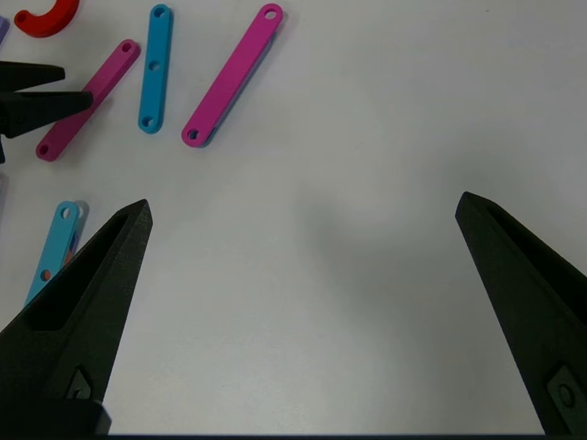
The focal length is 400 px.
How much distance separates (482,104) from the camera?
28.2 cm

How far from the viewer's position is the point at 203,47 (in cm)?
33.1

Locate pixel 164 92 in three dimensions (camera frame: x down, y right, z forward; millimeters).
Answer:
(-105, -107, 324)

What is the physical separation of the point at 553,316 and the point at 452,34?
0.274 meters

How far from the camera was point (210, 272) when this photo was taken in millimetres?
285

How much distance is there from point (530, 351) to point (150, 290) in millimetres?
256

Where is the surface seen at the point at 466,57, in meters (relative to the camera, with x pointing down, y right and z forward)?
(-0.117, 0.123, 0.292)

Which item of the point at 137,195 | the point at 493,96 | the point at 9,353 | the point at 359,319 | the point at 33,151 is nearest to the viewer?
the point at 9,353

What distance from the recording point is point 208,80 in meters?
0.323

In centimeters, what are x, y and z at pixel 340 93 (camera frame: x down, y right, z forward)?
(-9.5, 3.4, 30.1)

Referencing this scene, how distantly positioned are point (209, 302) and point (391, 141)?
0.173 meters

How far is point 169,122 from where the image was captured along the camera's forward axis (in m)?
0.320

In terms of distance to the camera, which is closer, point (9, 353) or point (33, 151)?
point (9, 353)

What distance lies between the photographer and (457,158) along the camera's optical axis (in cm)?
27.7

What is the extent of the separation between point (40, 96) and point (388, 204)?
0.260 m

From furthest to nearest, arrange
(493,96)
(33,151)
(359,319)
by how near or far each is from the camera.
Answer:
(33,151) > (493,96) > (359,319)

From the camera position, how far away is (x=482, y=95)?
0.284m

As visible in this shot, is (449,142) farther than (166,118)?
No

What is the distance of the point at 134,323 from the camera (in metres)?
0.285

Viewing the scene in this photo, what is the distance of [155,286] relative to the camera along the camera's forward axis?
28.9 centimetres

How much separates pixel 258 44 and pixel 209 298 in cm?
19.6

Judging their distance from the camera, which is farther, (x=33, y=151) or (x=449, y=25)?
(x=33, y=151)

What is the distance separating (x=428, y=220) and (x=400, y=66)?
0.118 meters
